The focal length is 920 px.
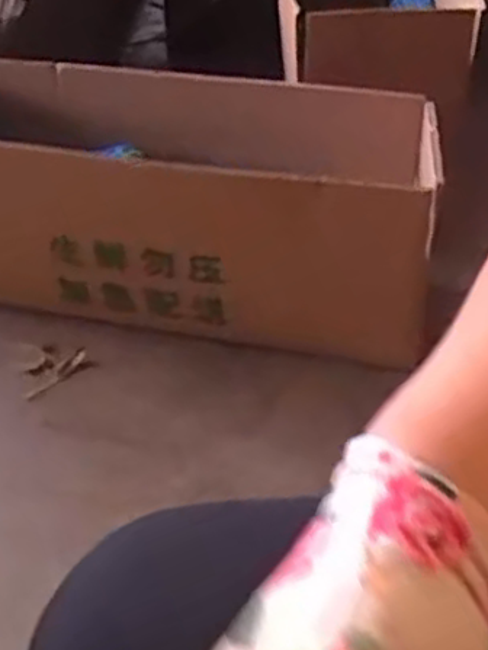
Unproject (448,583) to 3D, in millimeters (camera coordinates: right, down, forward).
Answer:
(54, 68, 265)

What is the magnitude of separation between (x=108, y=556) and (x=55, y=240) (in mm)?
541

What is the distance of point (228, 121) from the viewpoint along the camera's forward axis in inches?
35.50

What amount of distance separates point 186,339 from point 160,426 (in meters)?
0.11

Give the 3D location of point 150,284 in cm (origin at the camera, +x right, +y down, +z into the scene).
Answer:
(-8.9, -3.9, 87.6)

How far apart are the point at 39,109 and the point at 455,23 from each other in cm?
42.3

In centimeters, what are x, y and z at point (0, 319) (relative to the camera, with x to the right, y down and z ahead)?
(-24.9, -0.5, 93.8)

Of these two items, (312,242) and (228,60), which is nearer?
(312,242)

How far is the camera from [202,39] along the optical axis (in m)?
1.30

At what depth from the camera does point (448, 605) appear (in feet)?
0.86

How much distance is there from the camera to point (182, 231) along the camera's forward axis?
0.83 meters

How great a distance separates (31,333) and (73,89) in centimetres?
25.1

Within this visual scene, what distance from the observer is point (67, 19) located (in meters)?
1.01

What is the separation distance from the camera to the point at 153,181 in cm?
80.8

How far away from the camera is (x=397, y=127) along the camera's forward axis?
89.2 cm

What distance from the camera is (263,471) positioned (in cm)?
79.8

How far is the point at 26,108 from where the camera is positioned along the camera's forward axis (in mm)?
918

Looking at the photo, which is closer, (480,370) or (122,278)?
(480,370)

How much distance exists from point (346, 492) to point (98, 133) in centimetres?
71.0

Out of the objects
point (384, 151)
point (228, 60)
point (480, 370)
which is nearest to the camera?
point (480, 370)

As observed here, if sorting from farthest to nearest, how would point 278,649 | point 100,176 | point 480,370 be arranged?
1. point 100,176
2. point 480,370
3. point 278,649

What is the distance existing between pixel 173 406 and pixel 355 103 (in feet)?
1.12

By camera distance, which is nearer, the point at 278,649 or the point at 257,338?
the point at 278,649
